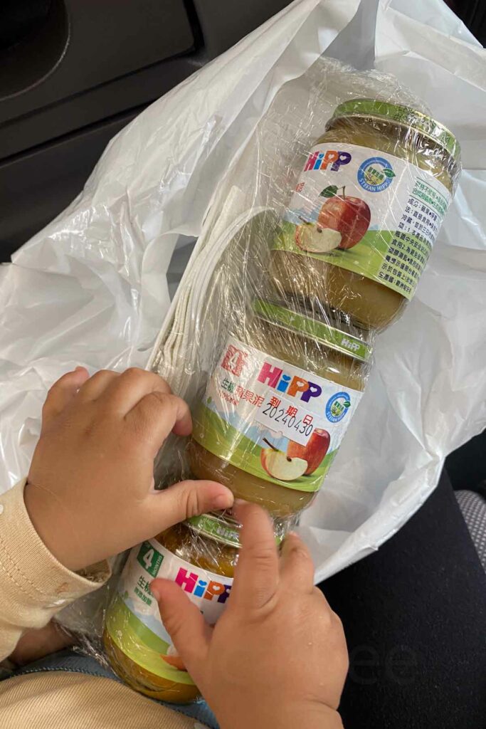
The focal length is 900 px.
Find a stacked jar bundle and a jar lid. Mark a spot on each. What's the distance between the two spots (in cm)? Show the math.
Stacked jar bundle: pixel (293, 362), depth ≈ 33.7 cm
Jar lid: pixel (400, 119), depth ≈ 33.6 cm
Gap across the image ≈ 9.9 cm
Depth gap = 33.7 - 33.6 = 0.1 cm
Distance = sqrt(gap across the image^2 + depth gap^2) = sqrt(9.9^2 + 0.1^2) = 9.9 cm
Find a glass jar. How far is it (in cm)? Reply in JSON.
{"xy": [366, 211], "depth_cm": 33.2}
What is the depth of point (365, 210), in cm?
33.2
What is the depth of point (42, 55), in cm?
40.2
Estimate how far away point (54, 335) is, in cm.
40.3
